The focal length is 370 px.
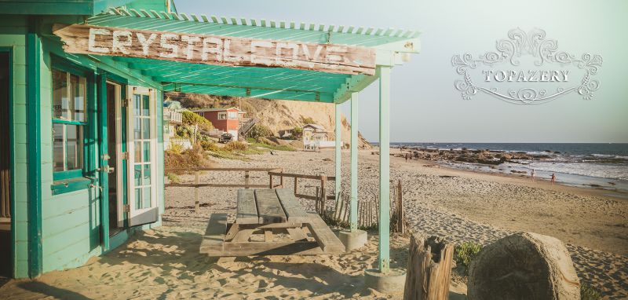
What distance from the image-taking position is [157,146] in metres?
6.61

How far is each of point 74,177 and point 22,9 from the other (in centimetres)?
184

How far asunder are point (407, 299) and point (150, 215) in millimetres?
4643

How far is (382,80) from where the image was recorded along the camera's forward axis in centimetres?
417

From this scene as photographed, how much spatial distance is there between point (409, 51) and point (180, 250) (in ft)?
13.6

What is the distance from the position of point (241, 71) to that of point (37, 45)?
2.44 metres

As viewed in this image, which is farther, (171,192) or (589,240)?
(171,192)

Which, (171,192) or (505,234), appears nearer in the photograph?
(505,234)

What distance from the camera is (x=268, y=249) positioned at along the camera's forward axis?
4395 millimetres

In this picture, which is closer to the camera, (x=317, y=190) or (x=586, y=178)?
(x=317, y=190)

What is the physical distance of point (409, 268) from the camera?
291cm

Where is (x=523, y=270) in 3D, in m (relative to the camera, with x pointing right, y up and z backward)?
(1.91, -1.10, -3.41)

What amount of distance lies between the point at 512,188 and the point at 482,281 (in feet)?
54.5

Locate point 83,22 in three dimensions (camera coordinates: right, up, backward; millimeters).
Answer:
(-2333, 1292, -3773)

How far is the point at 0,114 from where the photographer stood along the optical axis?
5527mm

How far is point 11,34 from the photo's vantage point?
376cm

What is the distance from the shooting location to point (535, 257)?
330 centimetres

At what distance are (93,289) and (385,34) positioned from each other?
413 cm

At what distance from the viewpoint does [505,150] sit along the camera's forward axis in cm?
7962

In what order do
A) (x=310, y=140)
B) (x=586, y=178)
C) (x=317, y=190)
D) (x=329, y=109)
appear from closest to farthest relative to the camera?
(x=317, y=190) < (x=586, y=178) < (x=310, y=140) < (x=329, y=109)

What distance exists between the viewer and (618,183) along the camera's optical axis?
2297 cm

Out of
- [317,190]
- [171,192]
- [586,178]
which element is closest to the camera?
[317,190]

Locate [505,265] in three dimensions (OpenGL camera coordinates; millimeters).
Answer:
(1815, -1095, -3523)
